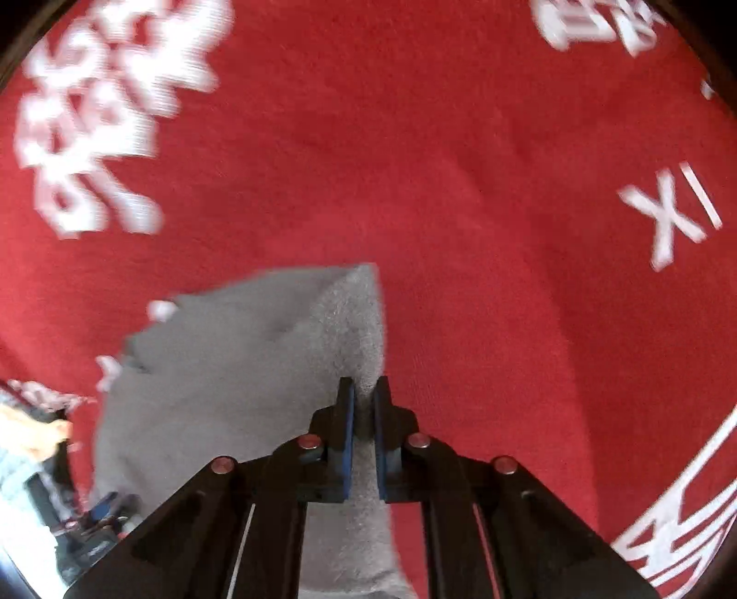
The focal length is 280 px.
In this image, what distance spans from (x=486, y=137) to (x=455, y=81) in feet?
0.147

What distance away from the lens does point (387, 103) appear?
0.119 meters

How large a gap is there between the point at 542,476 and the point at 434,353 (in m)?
0.097

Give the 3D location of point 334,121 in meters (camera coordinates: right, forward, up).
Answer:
(-0.014, 0.123, 0.100)

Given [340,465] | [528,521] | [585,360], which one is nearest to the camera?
[528,521]

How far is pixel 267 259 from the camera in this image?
0.625ft

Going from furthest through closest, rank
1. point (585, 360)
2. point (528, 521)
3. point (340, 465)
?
point (585, 360) > point (340, 465) > point (528, 521)

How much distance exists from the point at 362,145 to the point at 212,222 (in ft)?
0.345

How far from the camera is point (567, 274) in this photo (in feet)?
0.433

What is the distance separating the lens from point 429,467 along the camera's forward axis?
0.221 feet

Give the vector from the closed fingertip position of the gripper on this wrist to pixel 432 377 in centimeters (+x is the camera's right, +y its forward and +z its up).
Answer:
(3.6, 1.3, 0.3)

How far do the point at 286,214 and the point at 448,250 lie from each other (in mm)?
102

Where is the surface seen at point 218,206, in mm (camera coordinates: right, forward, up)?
(-88, 150, 66)

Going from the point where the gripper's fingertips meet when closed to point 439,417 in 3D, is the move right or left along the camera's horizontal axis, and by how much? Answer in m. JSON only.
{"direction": "right", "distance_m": 0.039}

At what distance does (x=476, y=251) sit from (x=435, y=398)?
0.084m

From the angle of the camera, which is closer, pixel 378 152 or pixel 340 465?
pixel 340 465

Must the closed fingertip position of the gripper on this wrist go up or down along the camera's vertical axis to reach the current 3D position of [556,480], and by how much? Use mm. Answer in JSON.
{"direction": "down", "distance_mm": 57}

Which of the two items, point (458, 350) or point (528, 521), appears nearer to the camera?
point (528, 521)

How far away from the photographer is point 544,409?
12.2cm

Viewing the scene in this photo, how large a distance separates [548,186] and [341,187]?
0.436 feet

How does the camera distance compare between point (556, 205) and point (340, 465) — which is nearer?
point (340, 465)

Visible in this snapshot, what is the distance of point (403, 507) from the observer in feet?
0.412

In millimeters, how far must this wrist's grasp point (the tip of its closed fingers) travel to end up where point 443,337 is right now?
51

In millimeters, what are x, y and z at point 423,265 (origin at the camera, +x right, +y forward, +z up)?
(35, 157, 27)

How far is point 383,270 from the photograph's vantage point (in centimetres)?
16.2

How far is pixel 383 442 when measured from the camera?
0.080 m

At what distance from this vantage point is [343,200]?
168 mm
